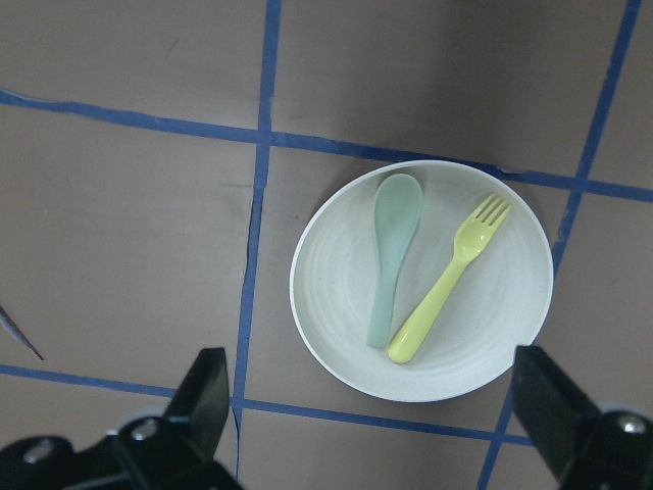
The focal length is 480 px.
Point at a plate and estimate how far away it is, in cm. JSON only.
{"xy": [493, 313], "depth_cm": 39.6}
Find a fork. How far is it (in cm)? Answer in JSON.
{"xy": [476, 230], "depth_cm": 36.3}
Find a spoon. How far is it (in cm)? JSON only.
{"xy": [398, 201], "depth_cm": 36.6}
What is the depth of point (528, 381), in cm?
13.2
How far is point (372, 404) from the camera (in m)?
0.431
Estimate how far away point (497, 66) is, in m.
0.334
